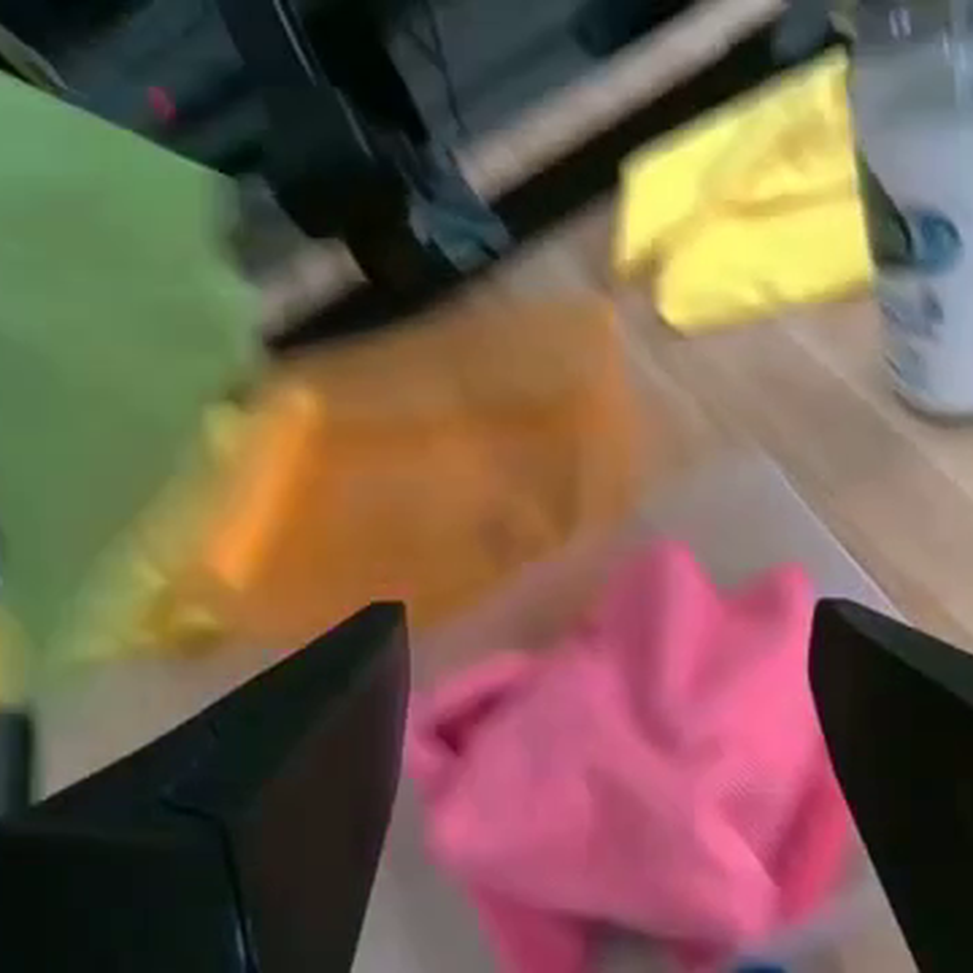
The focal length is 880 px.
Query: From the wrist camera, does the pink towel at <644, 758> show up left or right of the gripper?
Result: right
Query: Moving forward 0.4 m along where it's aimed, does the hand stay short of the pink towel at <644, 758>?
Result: nope
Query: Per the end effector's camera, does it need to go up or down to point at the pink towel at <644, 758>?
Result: down
